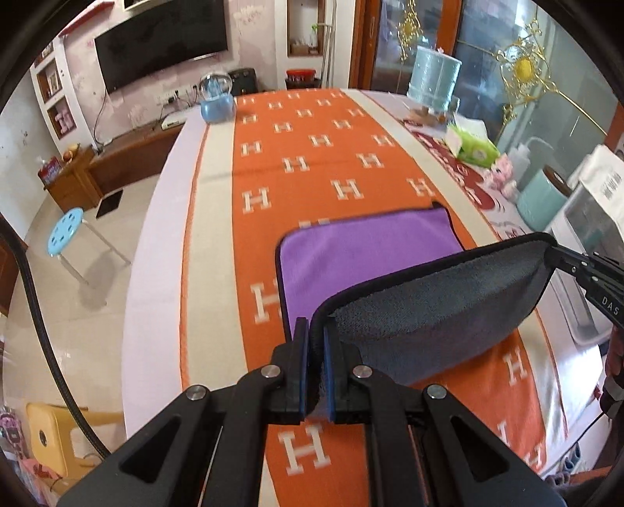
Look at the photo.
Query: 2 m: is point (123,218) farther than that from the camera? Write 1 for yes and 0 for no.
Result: 0
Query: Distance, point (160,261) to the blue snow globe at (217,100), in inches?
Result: 18.8 in
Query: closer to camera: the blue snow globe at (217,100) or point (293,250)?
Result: point (293,250)
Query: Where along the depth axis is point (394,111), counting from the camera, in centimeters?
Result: 62.2 cm
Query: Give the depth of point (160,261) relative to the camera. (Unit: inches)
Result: 11.9 in
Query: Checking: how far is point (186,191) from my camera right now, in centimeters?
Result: 38.4 cm
